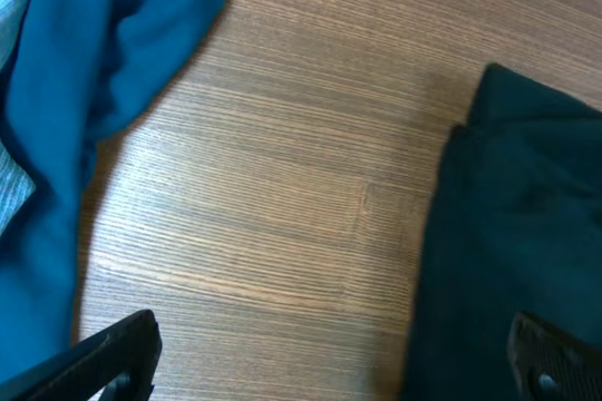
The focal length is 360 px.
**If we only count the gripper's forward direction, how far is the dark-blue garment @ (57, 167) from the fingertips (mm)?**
The dark-blue garment @ (57, 167): 118mm.

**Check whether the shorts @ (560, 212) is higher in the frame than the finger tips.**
Yes.

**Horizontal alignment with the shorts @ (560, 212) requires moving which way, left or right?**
Confirmed: right.

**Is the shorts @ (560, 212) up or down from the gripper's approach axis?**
Move the gripper down.

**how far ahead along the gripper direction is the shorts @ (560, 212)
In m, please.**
The shorts @ (560, 212) is 0.184m ahead.

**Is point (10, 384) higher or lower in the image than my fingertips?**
Point (10, 384) is lower in the image.

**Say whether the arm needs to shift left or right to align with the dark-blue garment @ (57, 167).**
The dark-blue garment @ (57, 167)? left.

